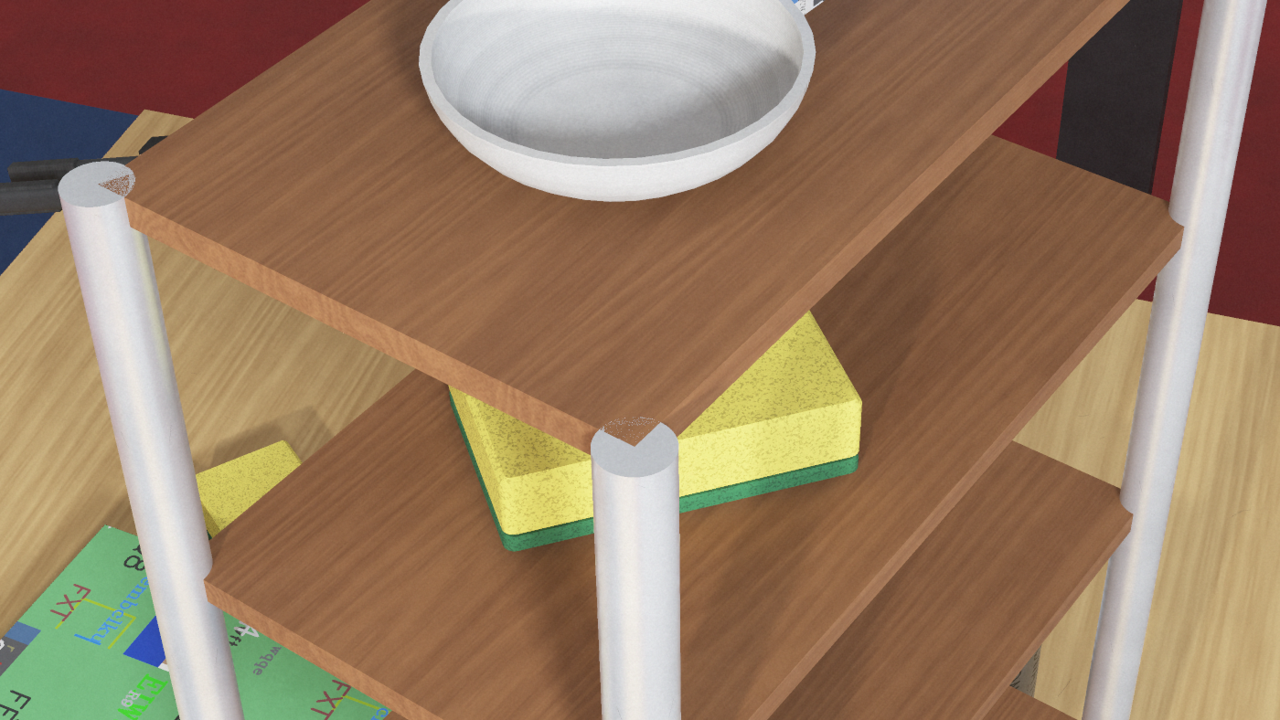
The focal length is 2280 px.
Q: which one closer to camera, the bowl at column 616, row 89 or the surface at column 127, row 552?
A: bowl at column 616, row 89
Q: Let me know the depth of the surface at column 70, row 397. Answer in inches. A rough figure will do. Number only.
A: 54
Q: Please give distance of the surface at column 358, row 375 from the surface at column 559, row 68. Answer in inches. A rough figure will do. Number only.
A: 31
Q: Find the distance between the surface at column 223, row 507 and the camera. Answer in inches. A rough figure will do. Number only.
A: 49
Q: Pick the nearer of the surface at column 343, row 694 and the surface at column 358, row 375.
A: surface at column 343, row 694
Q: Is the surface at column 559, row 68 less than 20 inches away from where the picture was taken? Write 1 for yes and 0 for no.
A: 0
